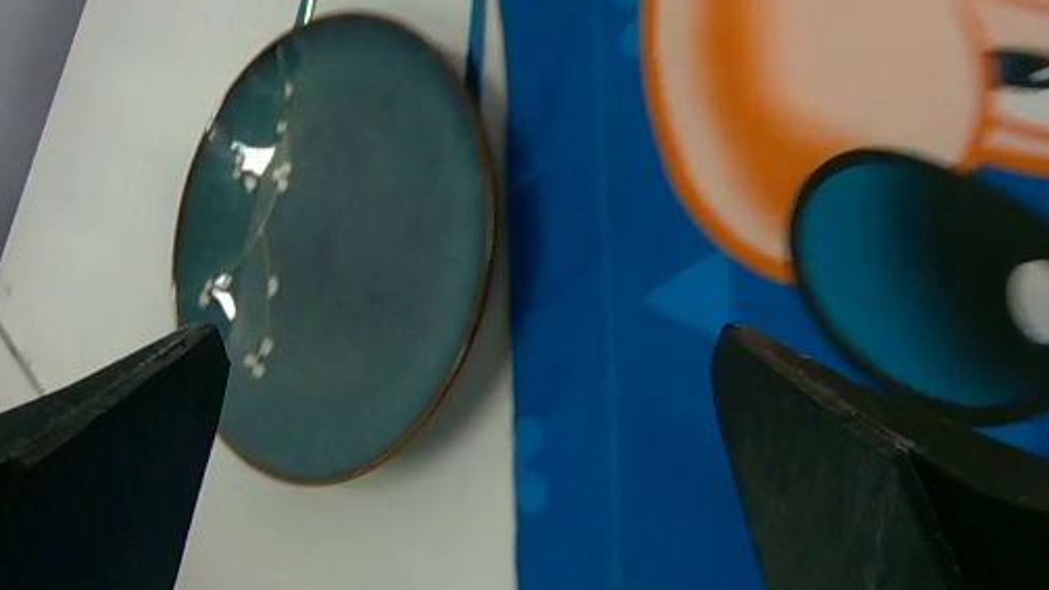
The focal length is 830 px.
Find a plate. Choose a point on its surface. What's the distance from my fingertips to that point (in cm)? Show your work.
Where the fingertips would meet: at (464, 341), depth ≈ 14.9 cm
Plate: at (334, 238), depth ≈ 39.0 cm
Forward = object depth - fingertip depth = 39.0 - 14.9 = 24.1 cm
Right of the fingertips ≈ -6.1 cm
Down from the fingertips ≈ -1.5 cm
Straight-line distance = √(forward² + right² + down²) = √(24.1² + (-6.1)² + (-1.5)²) = 24.9 cm
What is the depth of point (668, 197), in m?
0.291
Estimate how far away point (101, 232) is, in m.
0.553
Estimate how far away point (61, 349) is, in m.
0.568
